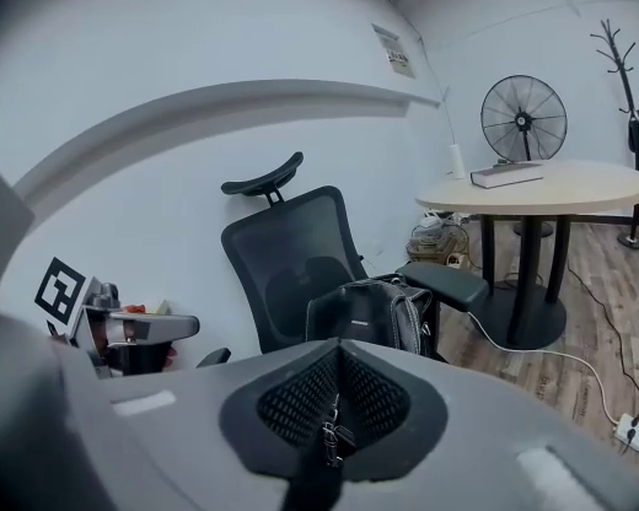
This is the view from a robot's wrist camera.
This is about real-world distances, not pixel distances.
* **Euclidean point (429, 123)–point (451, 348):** 2.0 m
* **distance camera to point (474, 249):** 1.3 m
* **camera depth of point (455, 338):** 0.8 m
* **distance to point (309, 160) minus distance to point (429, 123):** -0.5 m
